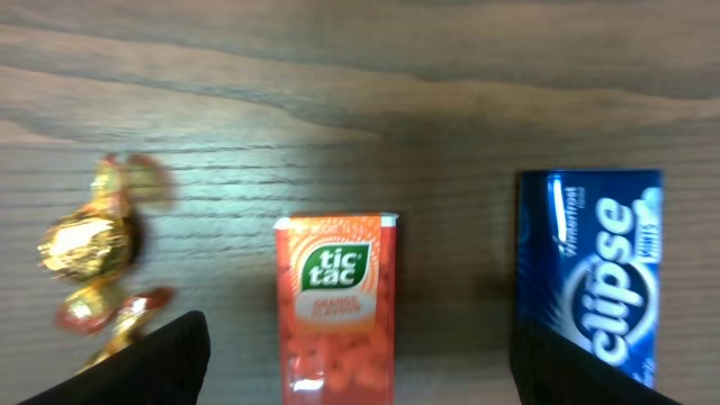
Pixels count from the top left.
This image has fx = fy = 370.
my fingertips and the orange box at 335,248: how far apart?
Answer:
1in
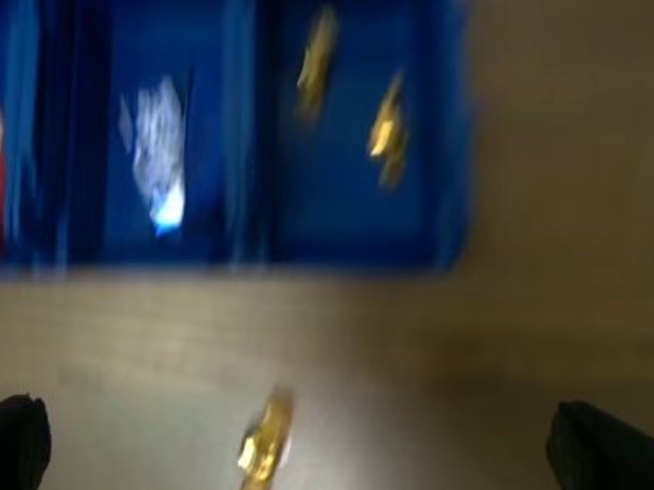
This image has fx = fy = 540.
my fingertips and the gold candy at 313,81: how far apart?
A: 10in
B: 5in
Answer:
A
